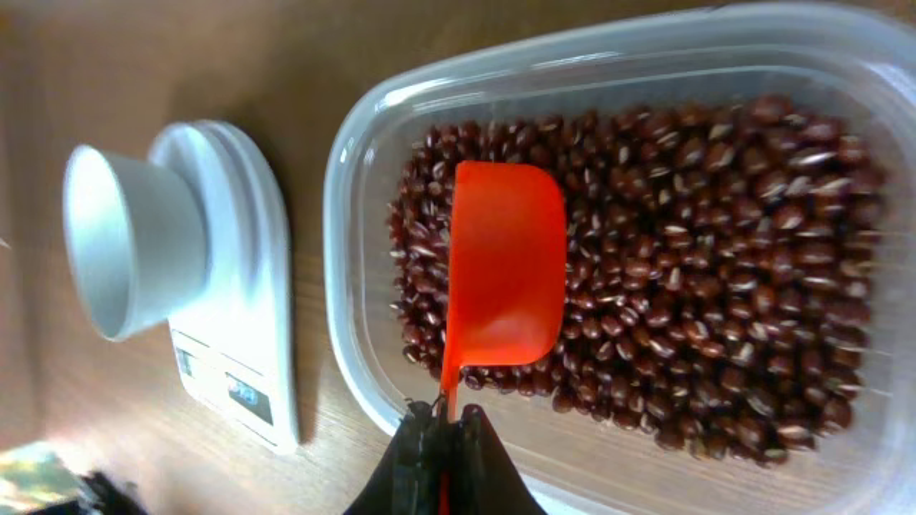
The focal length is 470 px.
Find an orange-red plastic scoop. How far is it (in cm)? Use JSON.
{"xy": [507, 255], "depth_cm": 10.2}
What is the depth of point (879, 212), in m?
0.094
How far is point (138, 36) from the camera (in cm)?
42.6
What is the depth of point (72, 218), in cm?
31.7
